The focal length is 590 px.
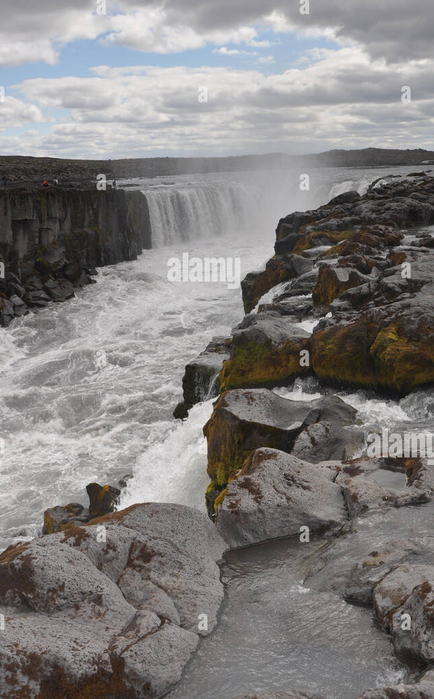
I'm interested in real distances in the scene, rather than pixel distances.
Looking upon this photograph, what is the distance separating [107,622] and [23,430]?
11.9 m

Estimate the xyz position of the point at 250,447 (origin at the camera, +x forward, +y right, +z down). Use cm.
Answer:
(958, 52, 155)

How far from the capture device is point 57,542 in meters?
6.06

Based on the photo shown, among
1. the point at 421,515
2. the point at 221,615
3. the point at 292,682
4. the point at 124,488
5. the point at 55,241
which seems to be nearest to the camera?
the point at 292,682

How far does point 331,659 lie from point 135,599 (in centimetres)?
188

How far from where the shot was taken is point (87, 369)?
2051cm

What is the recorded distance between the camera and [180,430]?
13540mm

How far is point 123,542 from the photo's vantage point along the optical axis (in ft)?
21.1

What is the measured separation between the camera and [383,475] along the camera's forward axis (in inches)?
321

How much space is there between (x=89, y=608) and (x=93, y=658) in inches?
23.8

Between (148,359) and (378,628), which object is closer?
(378,628)

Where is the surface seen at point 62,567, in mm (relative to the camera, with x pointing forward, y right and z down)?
(5701, -1448, 2031)

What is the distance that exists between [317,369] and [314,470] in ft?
15.0

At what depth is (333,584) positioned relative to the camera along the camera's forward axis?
6.03 meters

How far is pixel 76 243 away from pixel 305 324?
75.3ft

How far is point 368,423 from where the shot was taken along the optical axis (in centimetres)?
1019

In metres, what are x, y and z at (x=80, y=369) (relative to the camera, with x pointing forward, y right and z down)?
(20.50, -4.73, 0.66)

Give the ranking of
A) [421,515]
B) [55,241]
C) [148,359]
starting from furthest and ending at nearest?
1. [55,241]
2. [148,359]
3. [421,515]

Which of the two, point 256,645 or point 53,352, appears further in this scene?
point 53,352

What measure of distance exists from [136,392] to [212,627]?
12684 mm

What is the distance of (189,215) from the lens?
4383cm

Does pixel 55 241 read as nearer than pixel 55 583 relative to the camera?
No

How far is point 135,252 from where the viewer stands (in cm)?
3881
